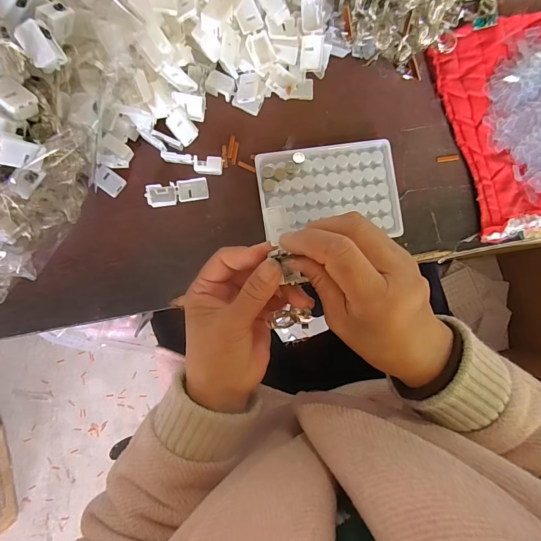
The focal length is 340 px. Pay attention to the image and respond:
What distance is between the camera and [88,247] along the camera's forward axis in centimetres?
32.1

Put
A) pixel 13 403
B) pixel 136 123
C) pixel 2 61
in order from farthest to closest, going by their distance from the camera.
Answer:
pixel 13 403, pixel 136 123, pixel 2 61

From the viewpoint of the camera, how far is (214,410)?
25.9 centimetres

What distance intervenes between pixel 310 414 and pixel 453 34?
15.01 inches

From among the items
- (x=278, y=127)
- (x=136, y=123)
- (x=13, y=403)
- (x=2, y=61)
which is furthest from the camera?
(x=13, y=403)

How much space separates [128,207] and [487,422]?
0.346 metres

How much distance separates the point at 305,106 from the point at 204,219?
15.0 cm

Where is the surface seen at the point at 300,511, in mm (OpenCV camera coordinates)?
(19, 147, 205)

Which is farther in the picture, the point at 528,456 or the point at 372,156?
the point at 372,156

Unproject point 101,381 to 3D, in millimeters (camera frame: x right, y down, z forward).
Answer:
(-498, 327, 1007)

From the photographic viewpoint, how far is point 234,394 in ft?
0.852

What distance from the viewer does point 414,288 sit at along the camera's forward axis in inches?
7.55

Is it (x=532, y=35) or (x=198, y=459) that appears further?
(x=532, y=35)

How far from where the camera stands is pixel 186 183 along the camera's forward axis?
0.321 metres

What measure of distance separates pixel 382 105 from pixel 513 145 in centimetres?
13.7

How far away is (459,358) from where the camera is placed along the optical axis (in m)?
0.238

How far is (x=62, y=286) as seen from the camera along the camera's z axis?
31.7cm

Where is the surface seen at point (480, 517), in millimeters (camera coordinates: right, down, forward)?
(107, 126, 171)

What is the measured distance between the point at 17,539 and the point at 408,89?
1.411 meters

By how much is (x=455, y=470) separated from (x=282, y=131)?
1.002 ft

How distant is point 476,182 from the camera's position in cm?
33.8

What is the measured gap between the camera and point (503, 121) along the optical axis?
33.9cm

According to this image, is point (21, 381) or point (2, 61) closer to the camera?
point (2, 61)
